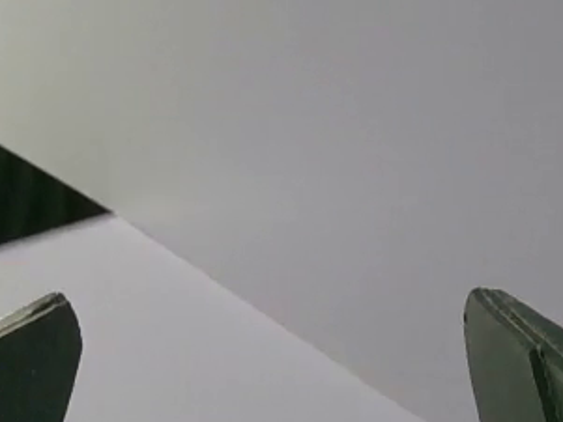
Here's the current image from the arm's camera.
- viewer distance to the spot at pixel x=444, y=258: 658 millimetres
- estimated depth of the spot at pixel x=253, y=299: 791 millimetres
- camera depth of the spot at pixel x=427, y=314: 678 millimetres
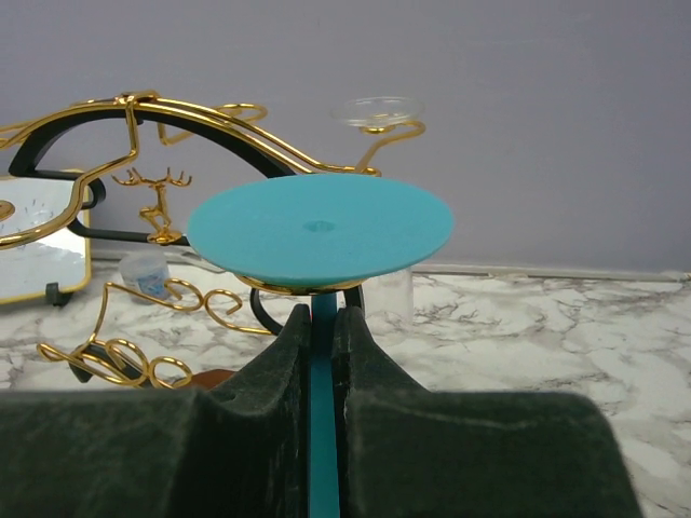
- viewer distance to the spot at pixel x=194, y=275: 635 millimetres
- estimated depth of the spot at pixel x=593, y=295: 552 millimetres
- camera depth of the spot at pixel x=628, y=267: 609 millimetres
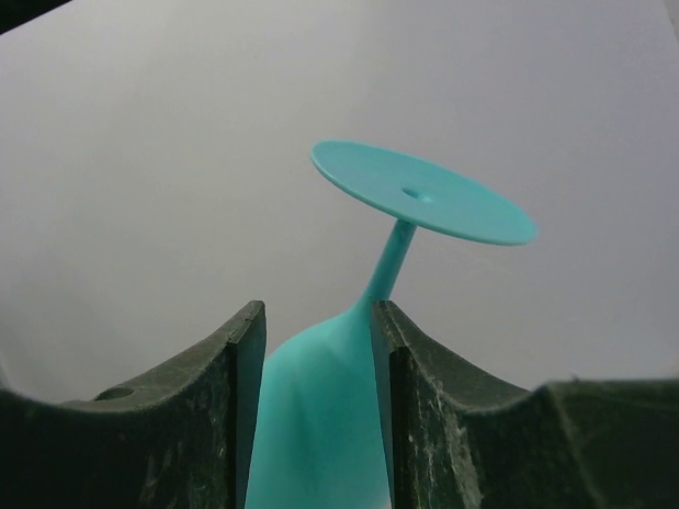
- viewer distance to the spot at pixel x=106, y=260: 609 millimetres
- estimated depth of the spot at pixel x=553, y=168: 556 millimetres
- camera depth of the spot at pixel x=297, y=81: 564 millimetres
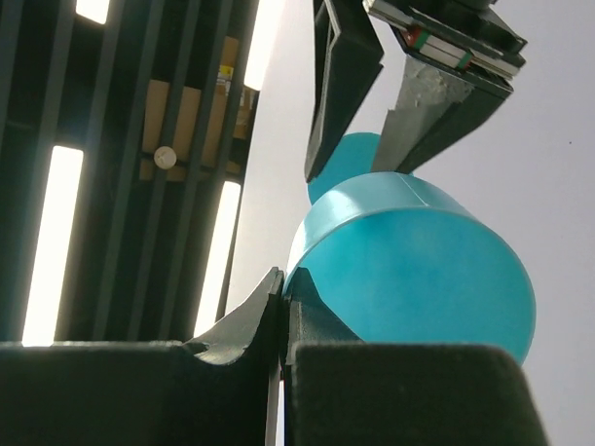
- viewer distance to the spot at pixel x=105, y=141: 1719 millimetres
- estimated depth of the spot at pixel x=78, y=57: 1537 millimetres
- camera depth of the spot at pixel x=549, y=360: 527 millimetres
